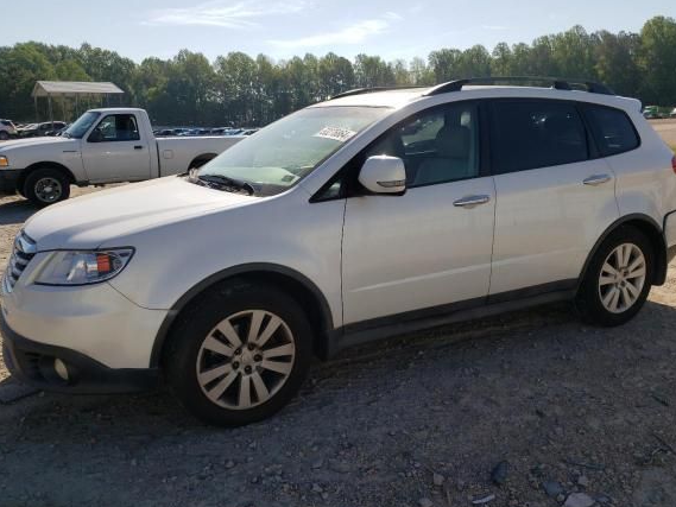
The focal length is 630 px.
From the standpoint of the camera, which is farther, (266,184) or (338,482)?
(266,184)

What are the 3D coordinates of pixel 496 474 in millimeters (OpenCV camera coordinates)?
(735, 1028, 2926)

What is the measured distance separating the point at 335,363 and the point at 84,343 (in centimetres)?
170

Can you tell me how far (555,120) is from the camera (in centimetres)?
441

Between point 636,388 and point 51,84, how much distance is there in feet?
123

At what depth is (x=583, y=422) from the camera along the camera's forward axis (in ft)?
11.1

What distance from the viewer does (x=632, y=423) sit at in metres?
3.38

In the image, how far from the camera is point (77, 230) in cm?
316

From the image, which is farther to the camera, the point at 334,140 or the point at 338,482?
the point at 334,140

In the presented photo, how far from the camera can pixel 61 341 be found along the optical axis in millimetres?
2976

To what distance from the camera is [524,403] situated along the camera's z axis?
360cm

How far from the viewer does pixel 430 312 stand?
3.89 metres

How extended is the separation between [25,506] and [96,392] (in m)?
0.56

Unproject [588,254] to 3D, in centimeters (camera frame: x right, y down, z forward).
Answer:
(177, 1, 444)

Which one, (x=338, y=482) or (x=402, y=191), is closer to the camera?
(x=338, y=482)

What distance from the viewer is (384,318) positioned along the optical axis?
12.2 feet

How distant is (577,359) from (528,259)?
0.75m

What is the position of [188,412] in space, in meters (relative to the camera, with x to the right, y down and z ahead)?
(-0.79, 0.84, 3.31)

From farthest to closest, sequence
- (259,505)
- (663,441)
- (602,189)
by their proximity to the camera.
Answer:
(602,189)
(663,441)
(259,505)

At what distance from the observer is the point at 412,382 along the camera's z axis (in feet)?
12.7

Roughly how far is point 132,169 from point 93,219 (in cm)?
917

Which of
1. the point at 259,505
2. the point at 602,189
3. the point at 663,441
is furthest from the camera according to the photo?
the point at 602,189

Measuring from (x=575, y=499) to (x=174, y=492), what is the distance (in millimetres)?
1777
